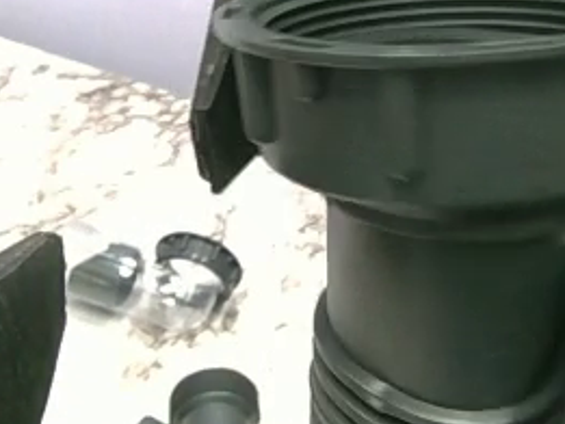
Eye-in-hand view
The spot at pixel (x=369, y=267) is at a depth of 12.6 cm.
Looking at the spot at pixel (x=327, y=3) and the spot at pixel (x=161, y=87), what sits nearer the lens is the spot at pixel (x=327, y=3).
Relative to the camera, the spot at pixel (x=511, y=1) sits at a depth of 13.0 cm.
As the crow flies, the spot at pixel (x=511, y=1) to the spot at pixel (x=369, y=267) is 4.8 cm.
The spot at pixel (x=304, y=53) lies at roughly 10.4 cm from the camera.
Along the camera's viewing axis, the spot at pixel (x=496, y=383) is 12.9 cm out.
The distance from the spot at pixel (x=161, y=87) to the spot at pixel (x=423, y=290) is 89.1 cm.
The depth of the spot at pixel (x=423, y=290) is 12.2 cm.
